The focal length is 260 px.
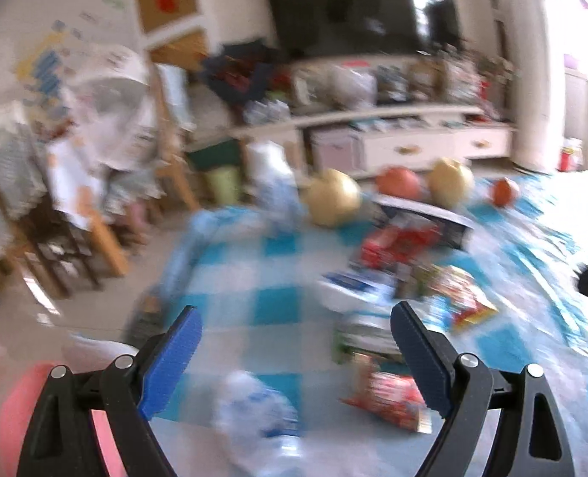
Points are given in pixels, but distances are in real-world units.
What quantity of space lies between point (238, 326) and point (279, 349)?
0.057 meters

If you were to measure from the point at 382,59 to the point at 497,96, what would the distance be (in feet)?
2.983

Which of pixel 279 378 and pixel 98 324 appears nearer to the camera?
pixel 279 378

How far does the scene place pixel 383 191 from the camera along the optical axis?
373 millimetres

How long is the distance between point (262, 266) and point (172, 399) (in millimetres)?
203

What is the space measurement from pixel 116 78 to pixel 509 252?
1364mm

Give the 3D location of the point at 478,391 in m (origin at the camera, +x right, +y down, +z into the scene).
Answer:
(0.051, 0.043, 0.050)

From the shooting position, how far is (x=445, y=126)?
4.004 ft

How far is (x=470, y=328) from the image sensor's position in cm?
20.3

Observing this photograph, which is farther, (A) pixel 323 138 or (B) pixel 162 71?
(A) pixel 323 138

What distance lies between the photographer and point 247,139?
4.186 feet

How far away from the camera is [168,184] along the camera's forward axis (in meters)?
1.279

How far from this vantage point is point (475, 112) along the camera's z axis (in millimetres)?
1151

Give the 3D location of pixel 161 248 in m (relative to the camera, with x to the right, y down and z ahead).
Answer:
(-0.728, 0.058, 1.314)

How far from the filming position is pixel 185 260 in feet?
1.238

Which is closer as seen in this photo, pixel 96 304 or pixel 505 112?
pixel 96 304

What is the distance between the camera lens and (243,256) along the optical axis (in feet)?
1.206
